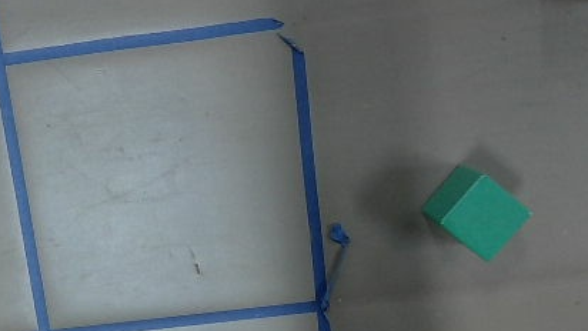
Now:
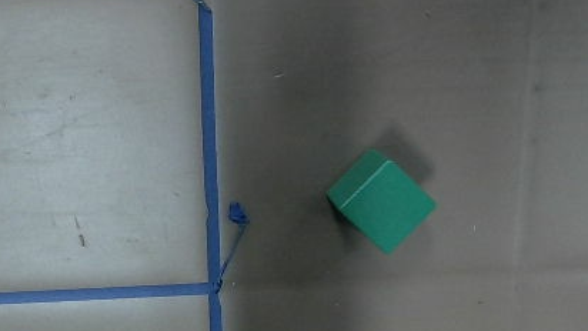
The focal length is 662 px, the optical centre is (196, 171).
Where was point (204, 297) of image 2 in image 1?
[313, 314]
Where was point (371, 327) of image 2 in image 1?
out of view
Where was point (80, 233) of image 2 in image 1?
[195, 262]
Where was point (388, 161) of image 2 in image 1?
[483, 175]
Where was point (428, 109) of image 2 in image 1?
[512, 124]
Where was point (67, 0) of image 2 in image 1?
[174, 54]
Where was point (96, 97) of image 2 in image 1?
[203, 138]
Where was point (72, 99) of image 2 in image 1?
[182, 141]
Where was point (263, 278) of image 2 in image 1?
[367, 294]
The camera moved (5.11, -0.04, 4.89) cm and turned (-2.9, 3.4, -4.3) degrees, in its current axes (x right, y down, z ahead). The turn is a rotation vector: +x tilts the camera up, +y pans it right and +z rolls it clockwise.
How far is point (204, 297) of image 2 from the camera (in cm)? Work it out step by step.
Same point in image 1: (313, 314)
Lens distortion: small
With the camera's turn undone = (313, 314) rotated by (2.9, -3.4, 4.3) degrees = (262, 285)
Disparity in x = 262 − 204 = 58 px
Pixels from centre = 262 − 196 = 66 px
Depth = (focal length × move right − pixels from centre × move ahead) ÷ disparity = (662 × 5.11 − 66 × 4.89) ÷ 58 = (3382.82 − 322.74) ÷ 58 = 3060.08 ÷ 58 = 52.8 cm
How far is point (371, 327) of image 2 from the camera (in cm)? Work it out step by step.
Same point in image 1: out of view, so can't triangulate
Depth ≈ 53.2 cm
